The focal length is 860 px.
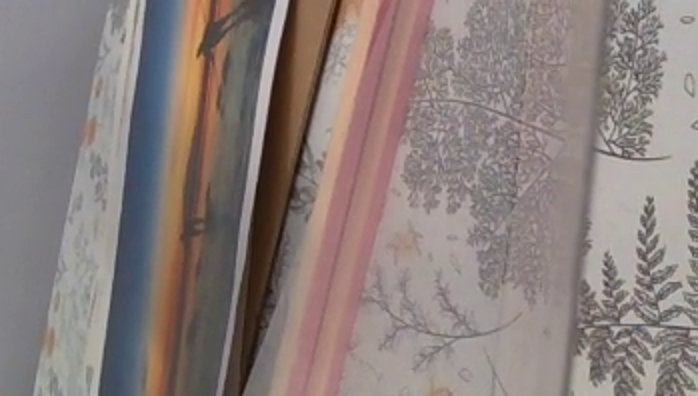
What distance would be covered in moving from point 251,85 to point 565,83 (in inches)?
9.15

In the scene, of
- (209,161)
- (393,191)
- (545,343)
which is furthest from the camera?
(209,161)

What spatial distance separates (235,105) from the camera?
483 mm

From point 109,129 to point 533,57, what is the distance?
21.96 inches

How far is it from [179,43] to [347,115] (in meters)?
0.268

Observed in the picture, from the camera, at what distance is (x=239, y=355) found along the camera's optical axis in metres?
0.437

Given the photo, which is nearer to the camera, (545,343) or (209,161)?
(545,343)

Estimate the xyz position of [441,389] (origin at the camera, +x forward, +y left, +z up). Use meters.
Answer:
(0.299, -0.033, -0.067)

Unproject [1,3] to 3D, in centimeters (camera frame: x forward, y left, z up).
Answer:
(85.6, 30.6, 17.5)

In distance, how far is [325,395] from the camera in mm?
374

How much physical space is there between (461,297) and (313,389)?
114mm

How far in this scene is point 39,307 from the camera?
0.949 meters

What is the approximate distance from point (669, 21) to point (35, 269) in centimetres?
82.2

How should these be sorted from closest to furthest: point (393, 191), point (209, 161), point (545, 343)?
point (545, 343) → point (393, 191) → point (209, 161)

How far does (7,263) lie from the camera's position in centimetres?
92.4

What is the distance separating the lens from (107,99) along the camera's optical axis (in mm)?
797

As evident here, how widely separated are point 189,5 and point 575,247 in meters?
0.418

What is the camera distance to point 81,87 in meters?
0.901

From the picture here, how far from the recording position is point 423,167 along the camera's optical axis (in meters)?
0.328

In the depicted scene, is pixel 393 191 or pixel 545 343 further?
pixel 393 191

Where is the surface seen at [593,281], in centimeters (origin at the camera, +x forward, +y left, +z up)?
(23.8, -7.0, -2.4)

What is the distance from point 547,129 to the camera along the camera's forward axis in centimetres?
26.6
